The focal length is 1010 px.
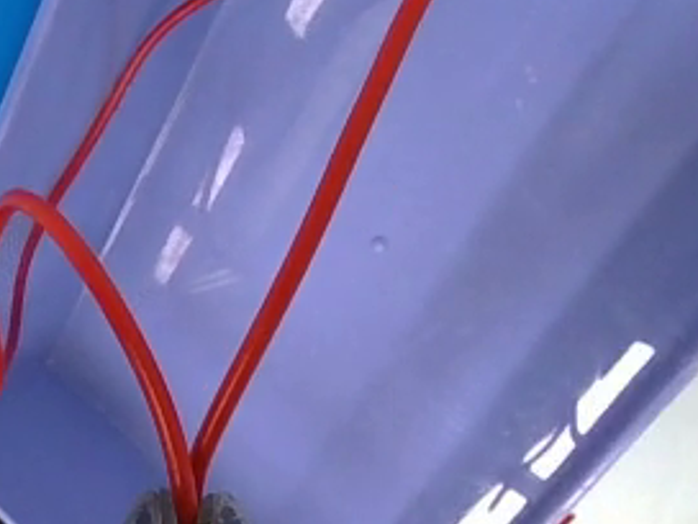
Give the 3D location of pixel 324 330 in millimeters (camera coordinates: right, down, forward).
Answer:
(-8, 21, 304)

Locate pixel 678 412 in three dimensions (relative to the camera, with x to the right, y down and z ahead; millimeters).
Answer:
(84, 39, 270)

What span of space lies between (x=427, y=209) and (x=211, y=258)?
7.1 cm

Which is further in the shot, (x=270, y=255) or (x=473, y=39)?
(x=270, y=255)

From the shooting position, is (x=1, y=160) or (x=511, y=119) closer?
(x=1, y=160)

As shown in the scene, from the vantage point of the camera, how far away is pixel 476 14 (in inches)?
10.82

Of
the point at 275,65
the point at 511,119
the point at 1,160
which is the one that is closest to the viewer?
the point at 1,160

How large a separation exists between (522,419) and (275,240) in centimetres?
8.9

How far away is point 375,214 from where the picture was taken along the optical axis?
293 millimetres

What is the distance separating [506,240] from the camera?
0.279 metres

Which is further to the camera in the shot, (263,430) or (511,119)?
(263,430)

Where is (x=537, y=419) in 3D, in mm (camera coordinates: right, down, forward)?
(51, 44, 281)

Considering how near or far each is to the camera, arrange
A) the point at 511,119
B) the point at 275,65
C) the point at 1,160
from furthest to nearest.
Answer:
the point at 275,65 > the point at 511,119 > the point at 1,160

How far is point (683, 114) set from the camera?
258 mm

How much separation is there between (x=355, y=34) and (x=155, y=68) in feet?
0.187

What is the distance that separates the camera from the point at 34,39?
0.788 ft

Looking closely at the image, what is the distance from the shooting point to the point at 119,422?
0.336m

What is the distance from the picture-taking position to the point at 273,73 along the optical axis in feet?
0.980

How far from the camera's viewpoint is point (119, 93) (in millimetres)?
282

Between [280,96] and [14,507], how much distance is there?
0.143 metres

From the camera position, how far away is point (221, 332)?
318mm

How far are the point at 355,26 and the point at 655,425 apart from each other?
0.133m
